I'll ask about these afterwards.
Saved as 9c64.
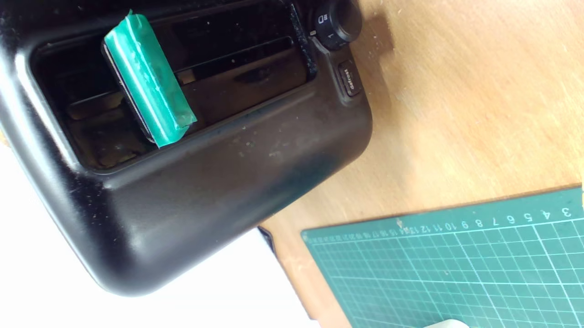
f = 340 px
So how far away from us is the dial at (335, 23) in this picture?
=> 9.7 inches
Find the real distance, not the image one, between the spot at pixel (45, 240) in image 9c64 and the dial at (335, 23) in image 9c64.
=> 22.1 inches
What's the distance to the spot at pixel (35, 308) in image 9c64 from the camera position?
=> 20.3 inches
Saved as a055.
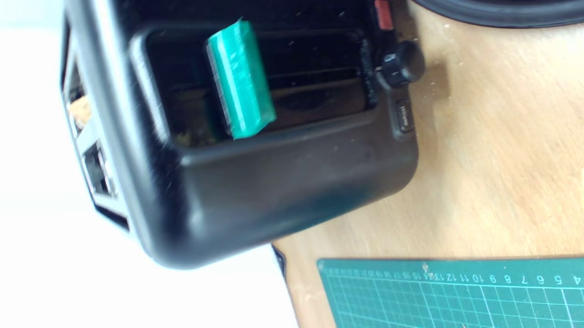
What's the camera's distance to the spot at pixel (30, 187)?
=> 23.0 inches
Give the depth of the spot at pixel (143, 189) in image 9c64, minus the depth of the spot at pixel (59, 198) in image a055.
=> -16.2 inches
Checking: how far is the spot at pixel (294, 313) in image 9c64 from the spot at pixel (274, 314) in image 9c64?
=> 1.5 inches
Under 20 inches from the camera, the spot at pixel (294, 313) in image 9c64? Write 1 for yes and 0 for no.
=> 0
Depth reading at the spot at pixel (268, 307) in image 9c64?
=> 24.7 inches
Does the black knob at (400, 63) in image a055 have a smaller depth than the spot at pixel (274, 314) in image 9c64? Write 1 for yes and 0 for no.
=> 1
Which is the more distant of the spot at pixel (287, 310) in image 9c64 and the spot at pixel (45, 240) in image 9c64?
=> the spot at pixel (287, 310) in image 9c64
